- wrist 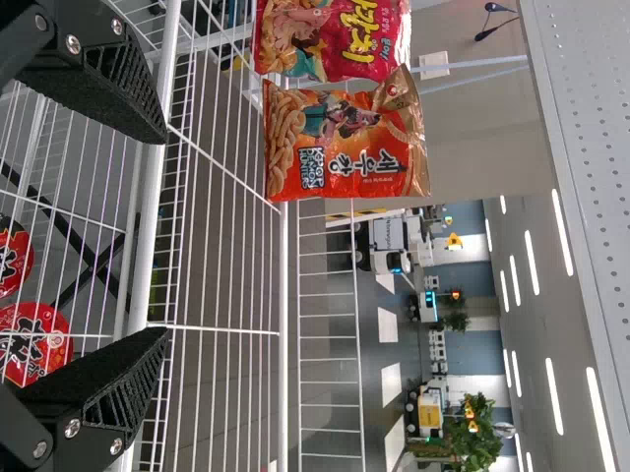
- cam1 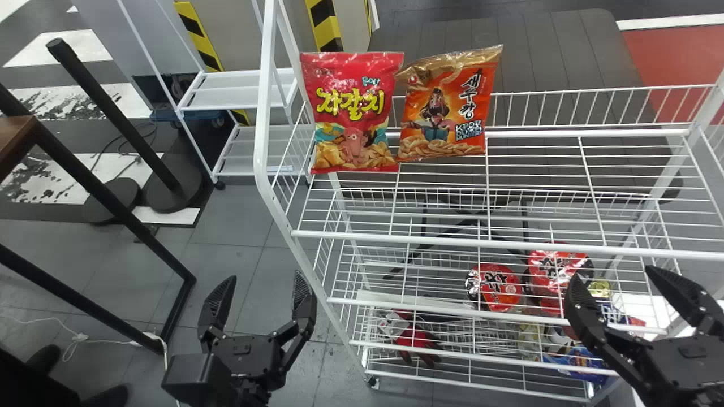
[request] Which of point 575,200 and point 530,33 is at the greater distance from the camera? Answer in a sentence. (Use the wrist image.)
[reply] As for point 575,200 and point 530,33, the farther away is point 530,33.
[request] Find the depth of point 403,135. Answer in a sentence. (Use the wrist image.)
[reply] Point 403,135 lies at roughly 468 millimetres from the camera.
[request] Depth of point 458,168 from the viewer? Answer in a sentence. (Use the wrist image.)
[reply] The camera depth at point 458,168 is 1790 millimetres.
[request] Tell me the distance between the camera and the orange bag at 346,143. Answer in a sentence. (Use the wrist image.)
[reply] From the lens, the orange bag at 346,143 is about 483 millimetres away.
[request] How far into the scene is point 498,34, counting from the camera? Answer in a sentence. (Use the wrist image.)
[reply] From the lens, point 498,34 is about 1589 millimetres away.
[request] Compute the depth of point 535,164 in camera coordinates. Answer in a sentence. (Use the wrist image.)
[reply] Relative to the camera, point 535,164 sits at a depth of 1750 millimetres.
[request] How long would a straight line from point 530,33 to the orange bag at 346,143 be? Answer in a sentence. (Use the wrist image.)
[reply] Taking depth into account, point 530,33 and the orange bag at 346,143 are 287 millimetres apart.
